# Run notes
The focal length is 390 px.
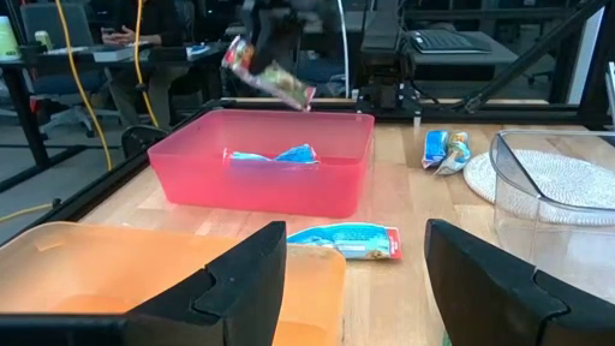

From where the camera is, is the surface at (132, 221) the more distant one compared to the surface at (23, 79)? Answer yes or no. no
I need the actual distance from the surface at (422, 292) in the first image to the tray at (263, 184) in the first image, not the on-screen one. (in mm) 209 mm
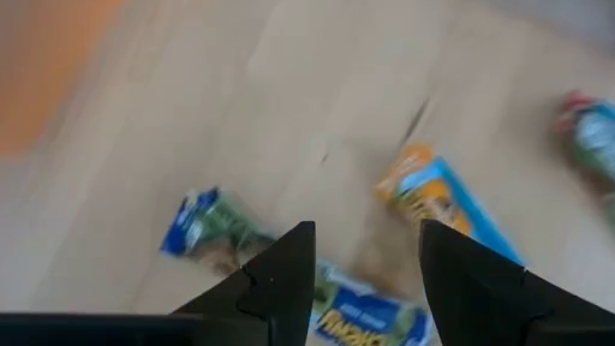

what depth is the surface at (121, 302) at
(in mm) Close to 197 mm.
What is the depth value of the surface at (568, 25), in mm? The depth is 217 mm.
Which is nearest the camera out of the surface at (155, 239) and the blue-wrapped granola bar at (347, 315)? The blue-wrapped granola bar at (347, 315) is in front.
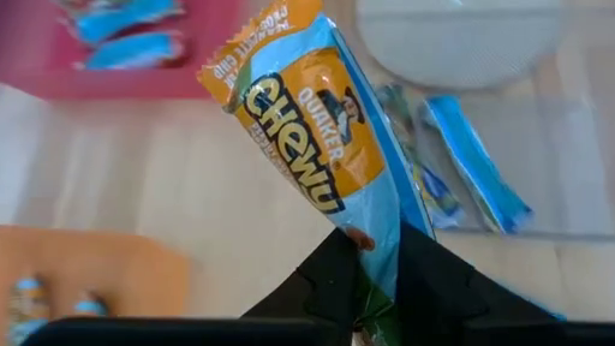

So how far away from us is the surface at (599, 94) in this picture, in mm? 335 mm or so.
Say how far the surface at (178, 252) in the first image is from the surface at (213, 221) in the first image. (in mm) Around 142 mm.
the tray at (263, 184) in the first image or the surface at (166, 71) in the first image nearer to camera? Pretty sure it's the tray at (263, 184) in the first image.
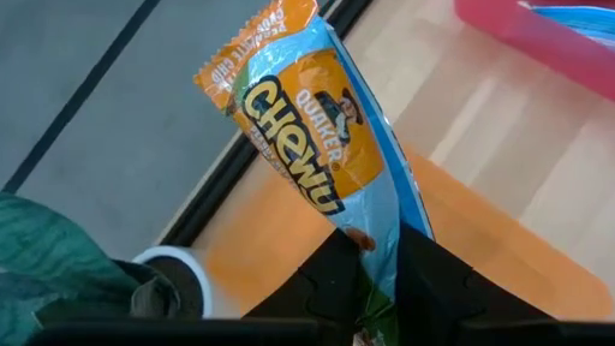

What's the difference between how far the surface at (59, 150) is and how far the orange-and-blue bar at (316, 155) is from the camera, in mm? The gap is 1379 mm.
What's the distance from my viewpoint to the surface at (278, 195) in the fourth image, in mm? 389 mm or so.
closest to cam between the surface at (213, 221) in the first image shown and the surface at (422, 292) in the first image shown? That would be the surface at (422, 292) in the first image shown.
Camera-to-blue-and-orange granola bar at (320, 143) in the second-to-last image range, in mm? The blue-and-orange granola bar at (320, 143) in the second-to-last image sits about 80 mm away.
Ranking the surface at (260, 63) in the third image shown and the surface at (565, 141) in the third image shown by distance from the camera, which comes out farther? The surface at (565, 141) in the third image shown.
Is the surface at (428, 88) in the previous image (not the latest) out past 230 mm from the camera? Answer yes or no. yes
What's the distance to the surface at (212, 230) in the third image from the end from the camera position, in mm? It's roughly 181 mm from the lens.
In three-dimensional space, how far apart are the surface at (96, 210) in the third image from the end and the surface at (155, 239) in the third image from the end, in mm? It's about 35 mm.
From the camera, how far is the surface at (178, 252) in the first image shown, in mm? It's roughly 303 mm from the lens.
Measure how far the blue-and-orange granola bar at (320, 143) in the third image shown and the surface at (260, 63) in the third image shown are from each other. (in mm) They're about 21 mm apart.
